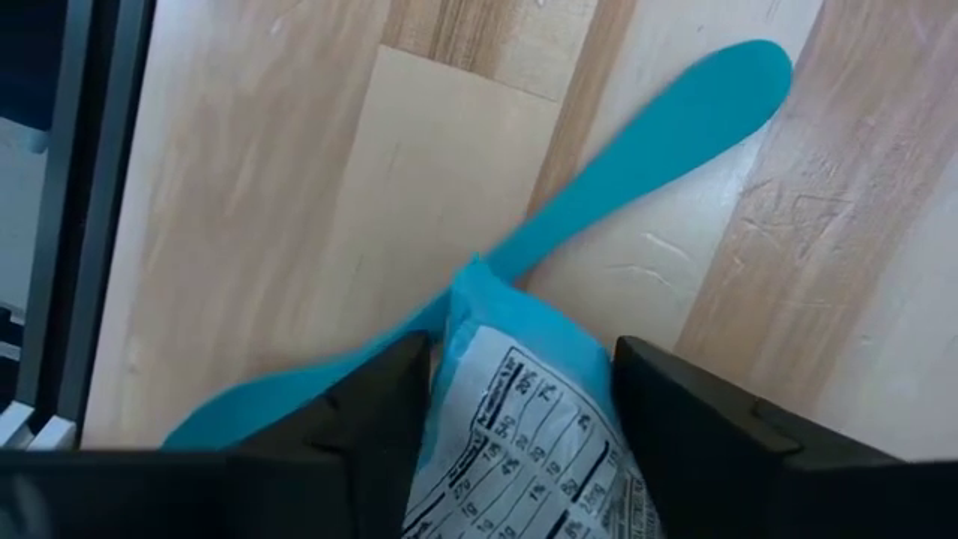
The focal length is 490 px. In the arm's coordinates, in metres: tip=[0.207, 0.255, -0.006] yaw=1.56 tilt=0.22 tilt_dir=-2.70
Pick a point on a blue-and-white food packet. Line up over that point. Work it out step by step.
Blue-and-white food packet: pixel (527, 473)
Going straight down, the gripper lands at: (526, 353)
Gap right in the picture: about 0.001 m
Gap up in the picture: about -0.014 m
Picture right, in the arm's axes = (cos(yaw), sin(yaw)) = (cos(1.56), sin(1.56)) = (0.011, 1.000)
Picture up, in the arm's axes = (-sin(yaw), cos(yaw)) = (-1.000, 0.011)
Move = gap right * picture right + gap up * picture up = 0.001 * (0.011, 1.000) + (-0.014) * (-1.000, 0.011) = (0.014, 0.001) m
Target = tip + move = (0.207, 0.255) + (0.014, 0.001) = (0.221, 0.256) m
Distance to move = sqrt(0.014^2 + 0.001^2) = 0.014 m
Already lined up (within 0.02 m)? 0.014 < 0.02, so yes
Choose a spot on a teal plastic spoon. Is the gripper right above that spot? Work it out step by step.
Teal plastic spoon: pixel (723, 98)
Going straight down, the gripper lands at: (526, 353)
Gap right in the picture: about 0.040 m
Gap up in the picture: about 0.055 m
Picture right, in the arm's axes = (cos(yaw), sin(yaw)) = (cos(1.56), sin(1.56)) = (0.011, 1.000)
Picture up, in the arm's axes = (-sin(yaw), cos(yaw)) = (-1.000, 0.011)
Move = gap right * picture right + gap up * picture up = 0.040 * (0.011, 1.000) + 0.055 * (-1.000, 0.011) = (-0.055, 0.041) m
Target = tip + move = (0.207, 0.255) + (-0.055, 0.041) = (0.152, 0.296) m
Distance to move = sqrt((-0.055)^2 + 0.041^2) = 0.069 m
Lined up (within 0.02 m)? 0.069 >= 0.02, so no
